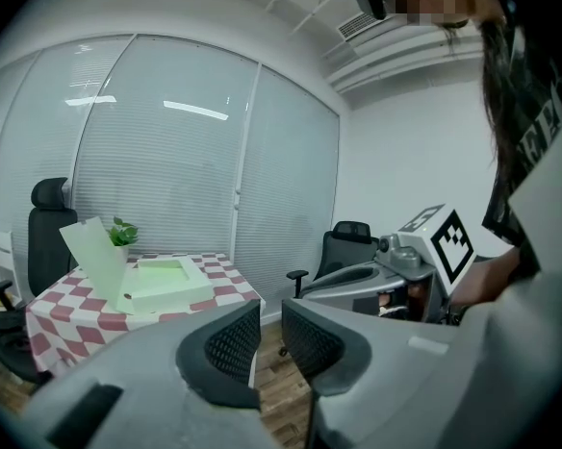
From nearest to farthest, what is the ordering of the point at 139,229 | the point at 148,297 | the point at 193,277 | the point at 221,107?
the point at 148,297
the point at 193,277
the point at 139,229
the point at 221,107

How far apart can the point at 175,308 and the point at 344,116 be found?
2.395 metres

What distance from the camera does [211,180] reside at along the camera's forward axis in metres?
0.867

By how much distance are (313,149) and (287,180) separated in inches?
18.60

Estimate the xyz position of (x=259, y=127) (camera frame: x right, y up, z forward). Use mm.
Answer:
(-158, 757, 1006)

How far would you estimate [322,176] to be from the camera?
4.763 ft

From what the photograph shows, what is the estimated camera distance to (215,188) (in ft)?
2.915

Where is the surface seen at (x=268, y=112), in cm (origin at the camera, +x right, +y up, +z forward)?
(-9.4, 92.8, 102.9)

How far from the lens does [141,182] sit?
0.620m

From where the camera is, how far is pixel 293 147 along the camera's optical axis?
47.49 inches

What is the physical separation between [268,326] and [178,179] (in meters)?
1.450

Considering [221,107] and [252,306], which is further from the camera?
[221,107]

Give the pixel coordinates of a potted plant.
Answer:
(121, 233)

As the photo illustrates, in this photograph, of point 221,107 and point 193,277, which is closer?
point 193,277

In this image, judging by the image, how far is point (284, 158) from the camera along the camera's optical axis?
1167 millimetres

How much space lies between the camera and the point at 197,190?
82.5cm

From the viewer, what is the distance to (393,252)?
146 millimetres

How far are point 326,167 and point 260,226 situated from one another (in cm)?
97.0
